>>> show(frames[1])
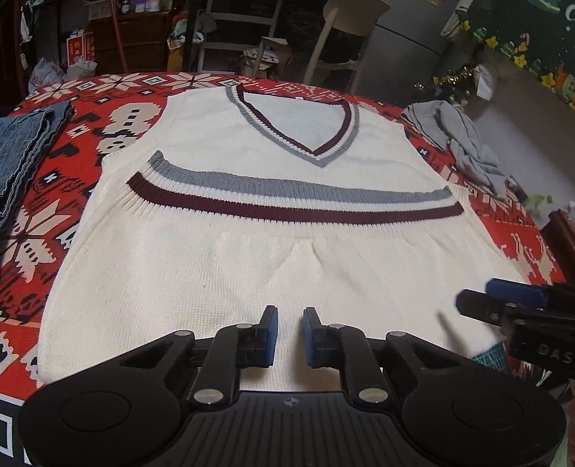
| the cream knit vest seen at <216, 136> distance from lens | 27.5 cm |
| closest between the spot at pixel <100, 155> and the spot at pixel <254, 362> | the spot at pixel <254, 362> |
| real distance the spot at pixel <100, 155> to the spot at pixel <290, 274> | 22.7 cm |
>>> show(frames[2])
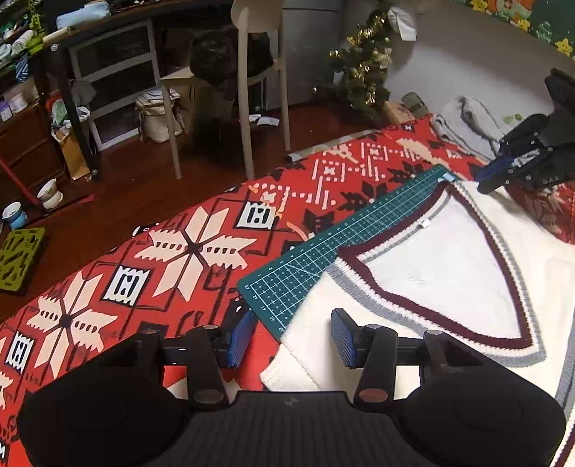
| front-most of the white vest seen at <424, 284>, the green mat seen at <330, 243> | the white vest |
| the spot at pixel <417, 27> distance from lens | 98.0 cm |
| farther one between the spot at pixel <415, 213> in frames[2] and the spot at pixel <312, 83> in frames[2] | the spot at pixel <312, 83> in frames[2] |
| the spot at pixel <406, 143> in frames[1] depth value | 38.4 cm |
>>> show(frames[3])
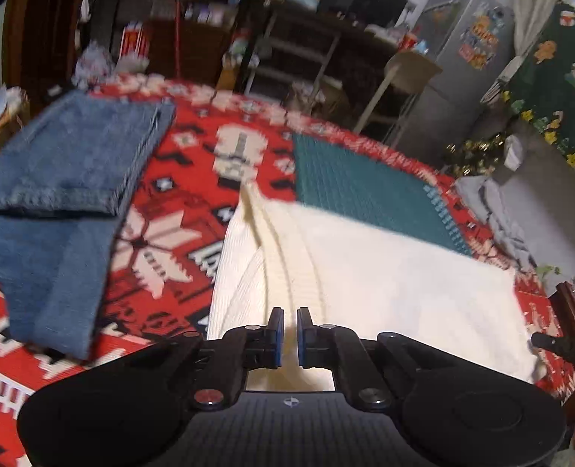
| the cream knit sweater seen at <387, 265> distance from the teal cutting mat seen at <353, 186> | 14.4 cm |
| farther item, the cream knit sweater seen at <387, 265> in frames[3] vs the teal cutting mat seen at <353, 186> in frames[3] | the teal cutting mat |
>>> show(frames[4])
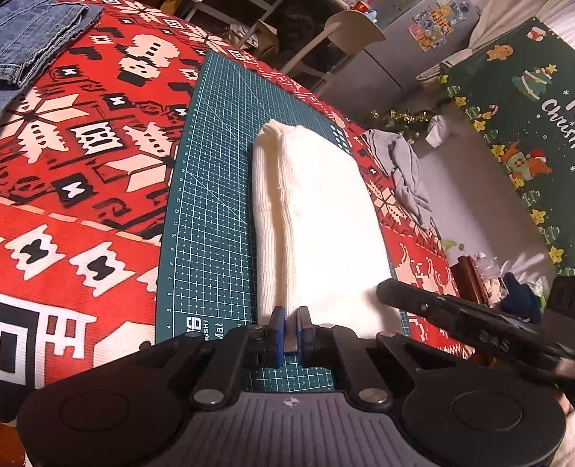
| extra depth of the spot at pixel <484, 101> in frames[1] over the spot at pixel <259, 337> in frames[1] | 99.9 cm |
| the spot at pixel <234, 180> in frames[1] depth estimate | 23.1 cm |
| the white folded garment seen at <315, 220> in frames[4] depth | 20.9 cm |
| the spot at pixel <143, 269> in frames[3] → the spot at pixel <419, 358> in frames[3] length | 17.8 cm |
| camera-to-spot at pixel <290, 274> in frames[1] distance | 18.7 cm |
